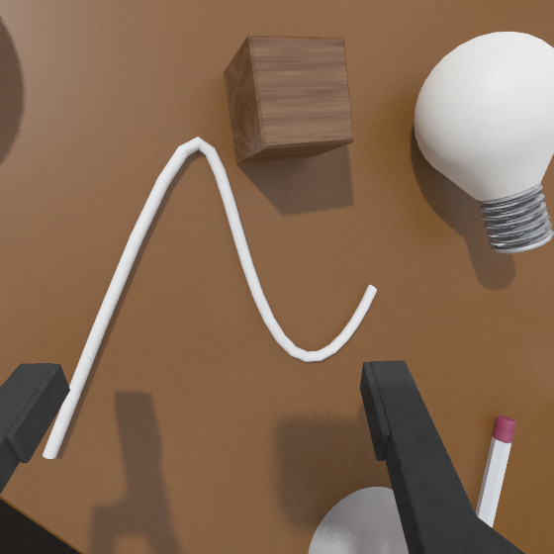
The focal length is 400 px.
How far into the scene is the block @ column 288, row 98, counting from the camera? Round it. Tell me briefly.
Roughly 5 inches.
Give me the depth of the bulb @ column 494, row 132. Round it. Tell me briefly.
Maybe 6 inches.
Is the spot at column 81, row 332 less than 4 inches away from where the picture was taken? Yes or no?
no
Could you estimate how far the spot at column 15, row 265 is from the camera? Round it. Tell me briefly.
The depth is 5 inches.
How far is the pencil @ column 495, row 469 to the block @ column 288, row 98? Round it. Tell me briefly.
It comes to 9 inches.
